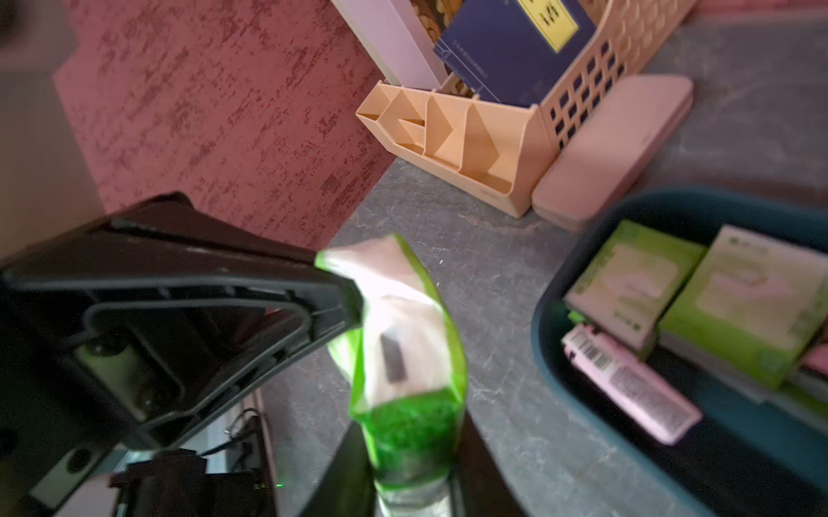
The real width of the barcoded pink packet is roughly 0.030 meters.
Along the camera's viewing axis, the barcoded pink packet is 0.177 meters out.
